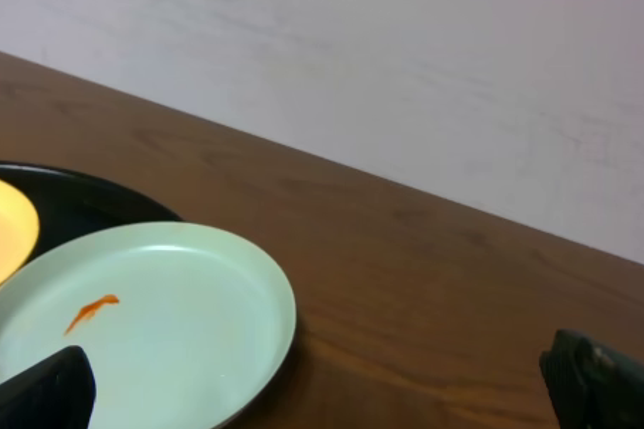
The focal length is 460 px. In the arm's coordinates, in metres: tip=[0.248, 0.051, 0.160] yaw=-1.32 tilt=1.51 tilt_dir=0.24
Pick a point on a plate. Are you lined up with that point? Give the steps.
Plate: at (163, 294)
Spot straight below the gripper: below the picture
Gap right in the picture ~ -0.068 m
Gap up in the picture ~ 0.187 m
Picture right, in the arm's axes = (cos(yaw), sin(yaw)) = (cos(-1.32), sin(-1.32)) = (0.248, -0.969)
Picture up, in the arm's axes = (-sin(yaw), cos(yaw)) = (0.969, 0.248)
Move = gap right * picture right + gap up * picture up = -0.068 * (0.248, -0.969) + 0.187 * (0.969, 0.248) = (0.164, 0.112) m
Target = tip + move = (0.248, 0.051) + (0.164, 0.112) = (0.412, 0.163) m
Length of the move = sqrt(0.164**2 + 0.112**2) = 0.199 m
Lined up (within 0.02 m)? 0.199 >= 0.02, so no
